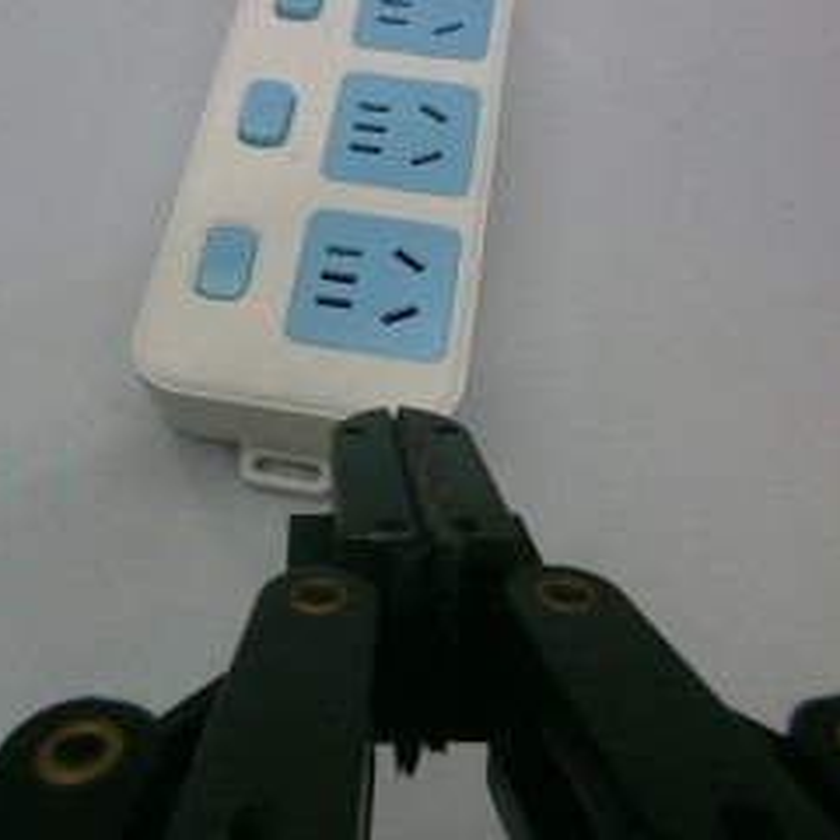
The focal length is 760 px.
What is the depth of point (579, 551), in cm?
17.1
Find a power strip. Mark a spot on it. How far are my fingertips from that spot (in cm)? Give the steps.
Where the fingertips would meet: pixel (401, 463), depth ≈ 11.2 cm
Power strip: pixel (302, 327), depth ≈ 16.0 cm
Ahead = object depth - fingertip depth = 16.0 - 11.2 = 4.8 cm
Right of the fingertips ≈ -1.6 cm
Down from the fingertips ≈ -2.6 cm
Total distance = √(ahead² + right² + down²) = √(4.8² + (-1.6)² + (-2.6)²) = 5.7 cm
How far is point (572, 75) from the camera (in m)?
0.225
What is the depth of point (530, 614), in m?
0.070
